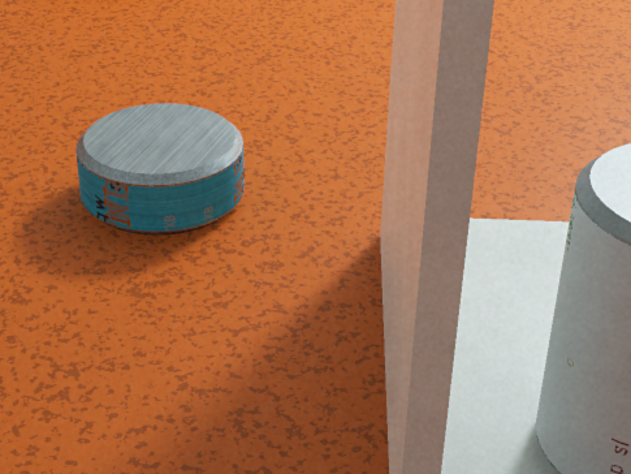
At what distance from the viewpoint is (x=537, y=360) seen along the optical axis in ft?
1.504

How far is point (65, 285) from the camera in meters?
0.514

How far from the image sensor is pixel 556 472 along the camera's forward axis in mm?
405

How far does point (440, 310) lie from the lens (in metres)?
0.322

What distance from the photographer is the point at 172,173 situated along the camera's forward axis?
534 mm

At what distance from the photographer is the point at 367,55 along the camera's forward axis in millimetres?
744

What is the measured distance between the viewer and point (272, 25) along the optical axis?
30.90 inches

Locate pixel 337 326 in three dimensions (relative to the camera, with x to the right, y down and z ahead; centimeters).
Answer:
(1.0, 3.9, 49.4)

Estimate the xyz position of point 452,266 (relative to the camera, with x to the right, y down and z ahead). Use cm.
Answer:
(3.8, 0.8, 31.3)

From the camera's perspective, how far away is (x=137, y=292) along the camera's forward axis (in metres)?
0.511

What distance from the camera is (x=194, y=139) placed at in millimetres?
563

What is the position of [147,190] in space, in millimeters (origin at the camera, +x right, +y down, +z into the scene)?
(-81, -22, 533)
